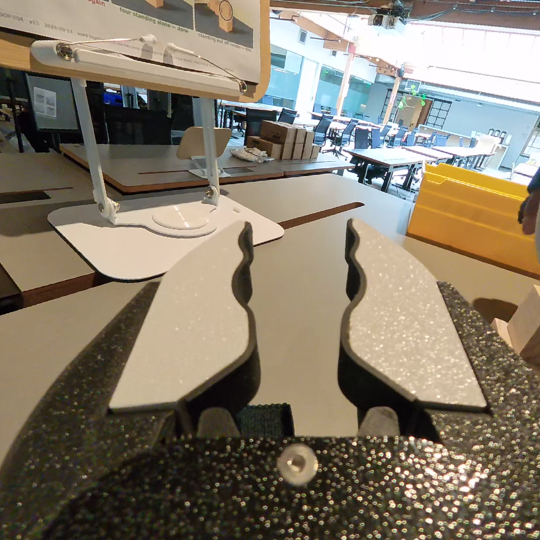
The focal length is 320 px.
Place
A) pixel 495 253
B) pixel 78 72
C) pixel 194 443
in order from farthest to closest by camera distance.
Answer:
1. pixel 495 253
2. pixel 78 72
3. pixel 194 443

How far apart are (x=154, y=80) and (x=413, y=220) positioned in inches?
16.20

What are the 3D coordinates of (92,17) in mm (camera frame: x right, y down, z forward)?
(-151, -218, 276)

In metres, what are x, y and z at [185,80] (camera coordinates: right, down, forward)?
(-0.089, -0.204, 0.337)

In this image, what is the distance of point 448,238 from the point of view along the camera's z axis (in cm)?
48.4

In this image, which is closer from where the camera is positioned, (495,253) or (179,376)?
(179,376)

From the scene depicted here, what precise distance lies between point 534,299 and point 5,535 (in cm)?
26.1

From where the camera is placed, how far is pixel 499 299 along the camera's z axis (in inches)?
14.36

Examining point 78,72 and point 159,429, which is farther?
point 78,72

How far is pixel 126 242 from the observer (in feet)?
1.084

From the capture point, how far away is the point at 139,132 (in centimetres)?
229.4

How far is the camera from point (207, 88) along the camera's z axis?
0.364 meters

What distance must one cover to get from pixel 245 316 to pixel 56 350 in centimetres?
18.5

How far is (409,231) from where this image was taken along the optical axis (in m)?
0.511

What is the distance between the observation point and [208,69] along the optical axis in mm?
364

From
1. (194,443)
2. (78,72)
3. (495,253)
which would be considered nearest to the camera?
(194,443)

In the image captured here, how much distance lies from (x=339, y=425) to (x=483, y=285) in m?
0.315

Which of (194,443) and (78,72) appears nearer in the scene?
(194,443)

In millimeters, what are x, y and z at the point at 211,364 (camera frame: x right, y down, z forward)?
(-12, 21, 73)

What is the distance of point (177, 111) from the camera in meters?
3.343

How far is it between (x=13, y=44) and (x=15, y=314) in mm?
204

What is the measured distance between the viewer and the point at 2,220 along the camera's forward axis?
0.335 meters

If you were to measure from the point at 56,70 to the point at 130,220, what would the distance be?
145 mm
